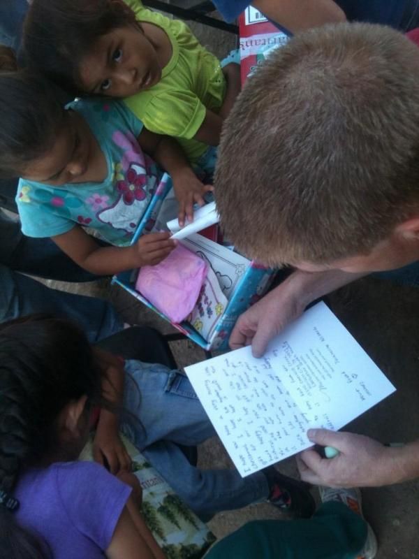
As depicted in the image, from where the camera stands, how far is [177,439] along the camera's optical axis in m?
1.32

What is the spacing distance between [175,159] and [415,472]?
97 cm

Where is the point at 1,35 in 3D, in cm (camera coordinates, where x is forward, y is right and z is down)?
(166, -72, -85)

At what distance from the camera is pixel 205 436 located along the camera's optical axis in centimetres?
134

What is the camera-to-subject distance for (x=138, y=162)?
52.9 inches

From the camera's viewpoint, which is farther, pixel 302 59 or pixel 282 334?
pixel 282 334

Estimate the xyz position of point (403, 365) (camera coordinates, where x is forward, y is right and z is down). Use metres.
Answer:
(1.54, 0.63, 0.28)

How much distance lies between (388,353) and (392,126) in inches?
46.2

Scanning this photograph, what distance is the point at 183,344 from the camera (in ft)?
6.45

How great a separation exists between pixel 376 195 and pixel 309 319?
0.61 meters

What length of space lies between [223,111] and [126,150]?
33cm

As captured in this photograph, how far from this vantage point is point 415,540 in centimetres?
140

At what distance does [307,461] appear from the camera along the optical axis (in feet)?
3.46

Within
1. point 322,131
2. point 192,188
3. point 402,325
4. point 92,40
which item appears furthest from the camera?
point 402,325

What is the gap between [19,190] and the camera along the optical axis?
4.18 feet

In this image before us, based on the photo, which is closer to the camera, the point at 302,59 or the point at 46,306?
the point at 302,59

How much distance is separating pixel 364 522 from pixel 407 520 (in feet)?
0.44

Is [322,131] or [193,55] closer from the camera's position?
[322,131]

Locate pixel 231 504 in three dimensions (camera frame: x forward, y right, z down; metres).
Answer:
(1.33, 0.06, 0.63)

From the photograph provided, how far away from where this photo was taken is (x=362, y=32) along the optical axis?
0.62 metres

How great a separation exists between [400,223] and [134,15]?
0.95 m

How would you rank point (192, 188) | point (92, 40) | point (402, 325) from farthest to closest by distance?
point (402, 325) → point (192, 188) → point (92, 40)

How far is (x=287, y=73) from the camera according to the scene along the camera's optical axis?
2.01 ft
